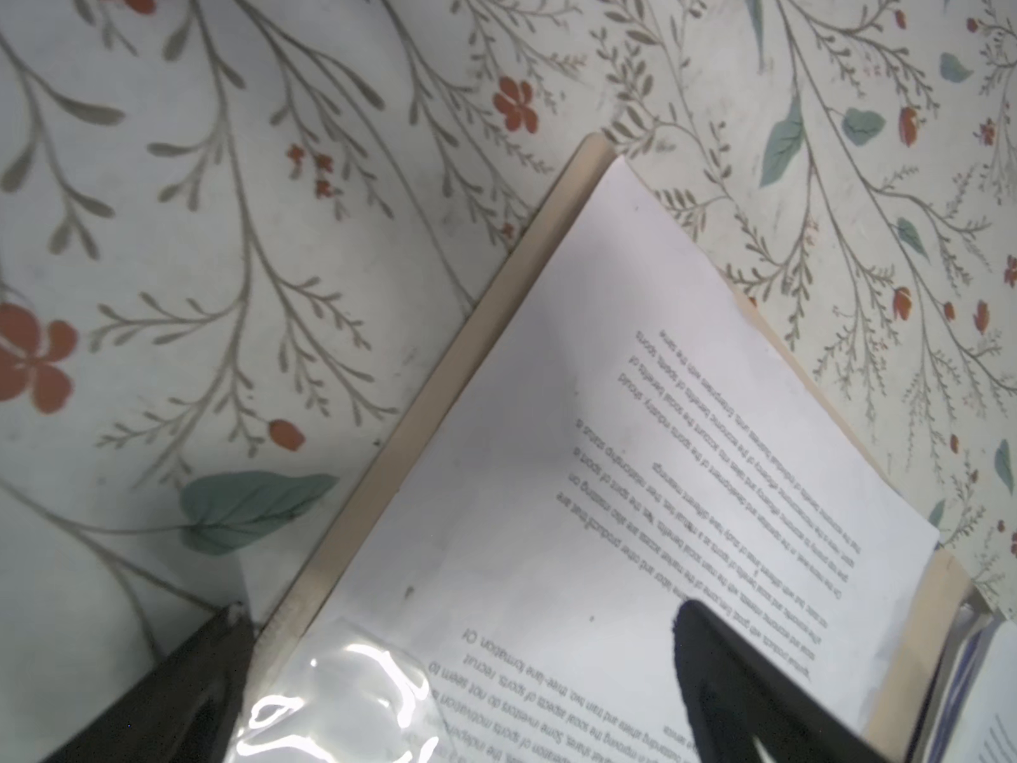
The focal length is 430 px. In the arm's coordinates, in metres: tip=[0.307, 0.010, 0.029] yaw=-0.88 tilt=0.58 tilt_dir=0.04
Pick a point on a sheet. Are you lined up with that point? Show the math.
Sheet: pixel (637, 470)
Where the gripper would land: (428, 585)
Offset right in the picture ≈ 0.070 m
Offset up in the picture ≈ 0.022 m
Picture right, in the arm's axes = (cos(yaw), sin(yaw)) = (cos(-0.88), sin(-0.88)) = (0.637, -0.771)
Picture up, in the arm's axes = (-sin(yaw), cos(yaw)) = (0.771, 0.637)
Move = offset right × picture right + offset up × picture up = 0.070 × (0.637, -0.771) + 0.022 × (0.771, 0.637) = (0.062, -0.040) m
Goal = tip + move = (0.307, 0.010) + (0.062, -0.040) = (0.369, -0.030) m
Length of the move = √(0.062² + (-0.040)²) = 0.074 m
Lined up (within 0.02 m)? 0.074 ≥ 0.02, so no
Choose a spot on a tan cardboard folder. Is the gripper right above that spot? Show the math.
Tan cardboard folder: pixel (942, 592)
Where the gripper would land: (428, 585)
Offset right in the picture ≈ 0.266 m
Offset up in the picture ≈ -0.050 m
Picture right, in the arm's axes = (cos(yaw), sin(yaw)) = (cos(-0.88), sin(-0.88)) = (0.637, -0.771)
Picture up, in the arm's axes = (-sin(yaw), cos(yaw)) = (0.771, 0.637)
Move = offset right × picture right + offset up × picture up = 0.266 × (0.637, -0.771) + (-0.050) × (0.771, 0.637) = (0.131, -0.237) m
Goal = tip + move = (0.307, 0.010) + (0.131, -0.237) = (0.438, -0.227) m
Length of the move = √(0.131² + (-0.237)²) = 0.271 m
Lined up (within 0.02 m)? 0.271 ≥ 0.02, so no
